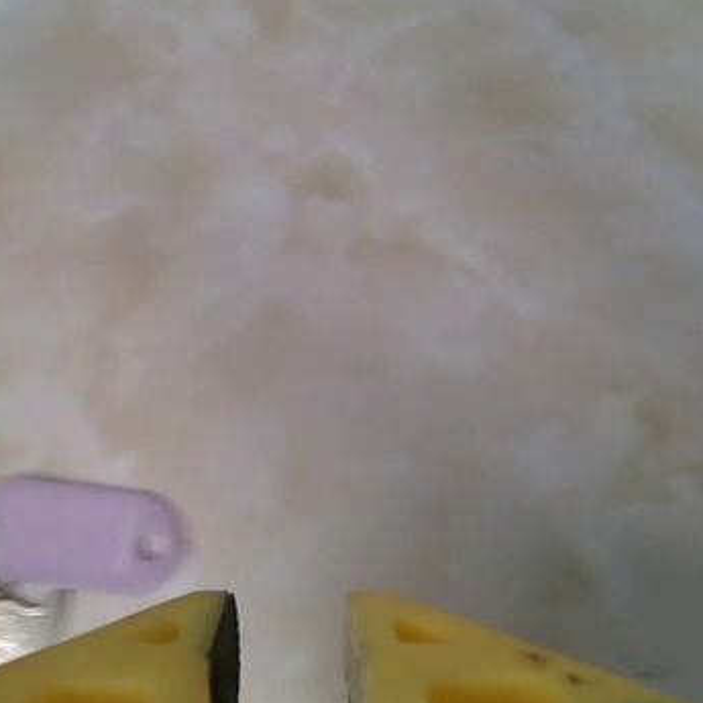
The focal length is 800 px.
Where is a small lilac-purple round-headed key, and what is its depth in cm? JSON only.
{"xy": [51, 532], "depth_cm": 17.9}
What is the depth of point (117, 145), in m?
0.22
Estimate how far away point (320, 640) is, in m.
0.16
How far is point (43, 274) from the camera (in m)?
0.20
